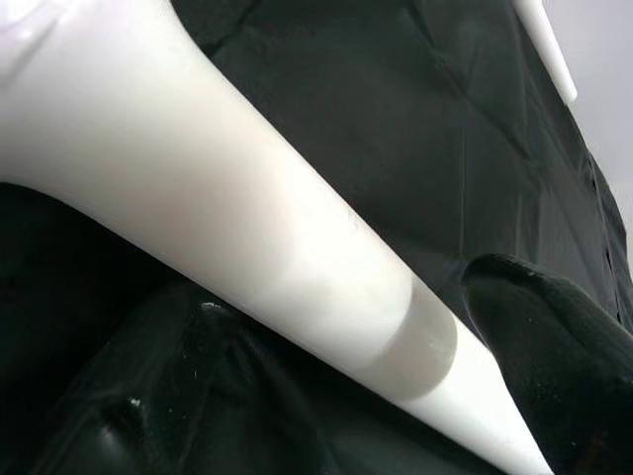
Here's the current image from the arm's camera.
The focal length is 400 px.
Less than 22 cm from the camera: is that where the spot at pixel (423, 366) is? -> Yes.
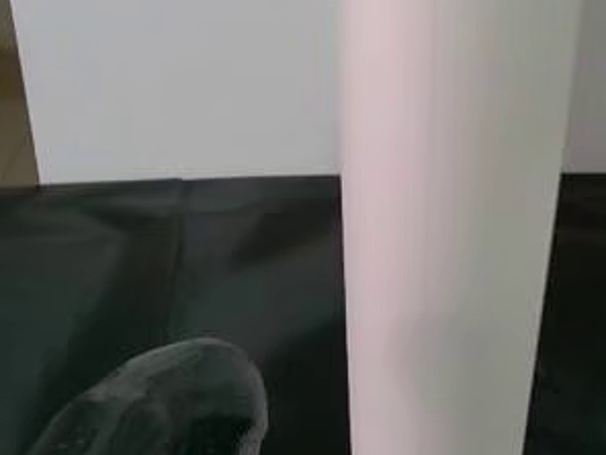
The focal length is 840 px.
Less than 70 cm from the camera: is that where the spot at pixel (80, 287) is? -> Yes.
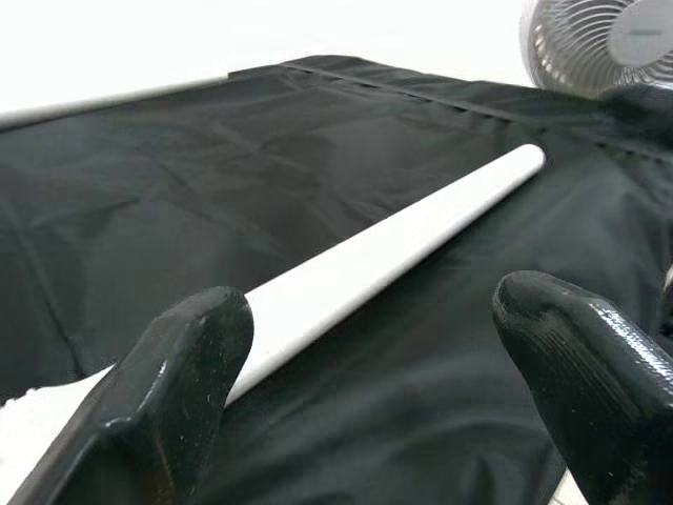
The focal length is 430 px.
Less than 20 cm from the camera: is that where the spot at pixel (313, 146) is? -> No.
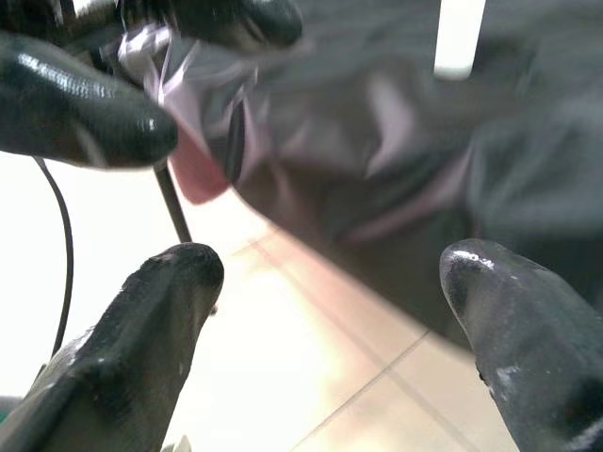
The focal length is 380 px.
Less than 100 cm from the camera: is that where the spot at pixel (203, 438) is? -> Yes.
